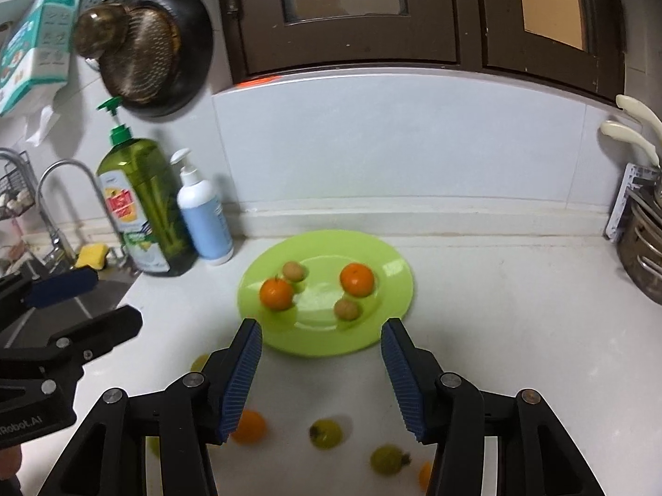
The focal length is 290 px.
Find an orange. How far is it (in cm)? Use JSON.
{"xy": [357, 279], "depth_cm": 33.2}
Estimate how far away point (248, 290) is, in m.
0.362
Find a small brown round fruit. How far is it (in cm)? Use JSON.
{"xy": [346, 310], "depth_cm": 31.2}
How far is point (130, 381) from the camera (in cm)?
26.9
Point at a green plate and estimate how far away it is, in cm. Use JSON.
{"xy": [308, 329], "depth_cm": 31.7}
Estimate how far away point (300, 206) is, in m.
0.461
